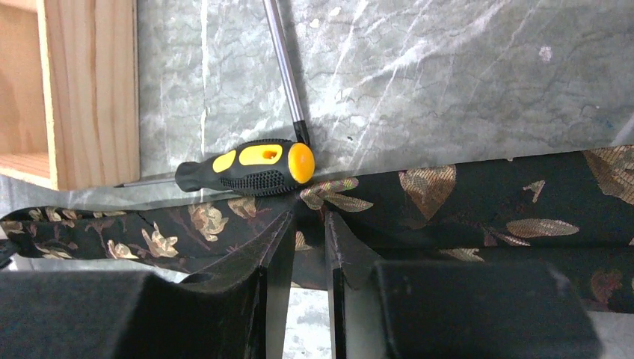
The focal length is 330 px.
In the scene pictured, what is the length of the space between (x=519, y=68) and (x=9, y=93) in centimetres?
32.4

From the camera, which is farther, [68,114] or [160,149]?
[160,149]

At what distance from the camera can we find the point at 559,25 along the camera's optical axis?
0.358ft

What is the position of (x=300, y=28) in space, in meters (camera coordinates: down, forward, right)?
(-0.071, 0.152, -0.010)

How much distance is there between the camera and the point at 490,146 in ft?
0.404

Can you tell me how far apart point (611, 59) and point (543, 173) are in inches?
1.63

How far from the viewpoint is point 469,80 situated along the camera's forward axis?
0.405ft

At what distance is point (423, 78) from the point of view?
131 mm

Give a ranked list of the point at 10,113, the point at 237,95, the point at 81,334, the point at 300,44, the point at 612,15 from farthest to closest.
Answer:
1. the point at 10,113
2. the point at 237,95
3. the point at 300,44
4. the point at 612,15
5. the point at 81,334

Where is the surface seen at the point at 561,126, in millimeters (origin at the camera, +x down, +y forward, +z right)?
(-18, 113, 84)

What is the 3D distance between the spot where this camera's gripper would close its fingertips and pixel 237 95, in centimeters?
7.8

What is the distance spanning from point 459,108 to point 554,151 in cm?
3.6

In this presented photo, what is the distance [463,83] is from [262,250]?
97 millimetres

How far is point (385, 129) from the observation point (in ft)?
0.461

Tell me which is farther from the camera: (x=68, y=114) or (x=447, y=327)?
(x=68, y=114)

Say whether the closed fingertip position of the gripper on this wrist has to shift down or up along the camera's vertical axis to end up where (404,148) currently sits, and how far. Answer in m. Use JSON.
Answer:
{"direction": "up", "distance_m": 0.031}

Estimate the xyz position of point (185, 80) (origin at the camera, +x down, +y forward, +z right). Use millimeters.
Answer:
(-57, 189, -80)

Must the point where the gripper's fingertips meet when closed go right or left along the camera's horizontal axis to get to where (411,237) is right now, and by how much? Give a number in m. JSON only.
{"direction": "right", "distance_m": 0.042}

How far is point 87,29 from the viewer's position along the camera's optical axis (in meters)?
0.176

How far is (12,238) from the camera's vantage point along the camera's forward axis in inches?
10.26

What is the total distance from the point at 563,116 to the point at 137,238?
23.3 cm

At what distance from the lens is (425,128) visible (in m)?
0.133

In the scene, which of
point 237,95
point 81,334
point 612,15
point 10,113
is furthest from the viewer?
point 10,113

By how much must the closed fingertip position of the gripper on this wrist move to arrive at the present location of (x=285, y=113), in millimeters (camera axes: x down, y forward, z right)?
(-51, 12, -13)

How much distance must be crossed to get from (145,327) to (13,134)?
0.302 metres

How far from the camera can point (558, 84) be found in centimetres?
11.1

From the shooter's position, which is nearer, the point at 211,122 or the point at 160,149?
the point at 211,122
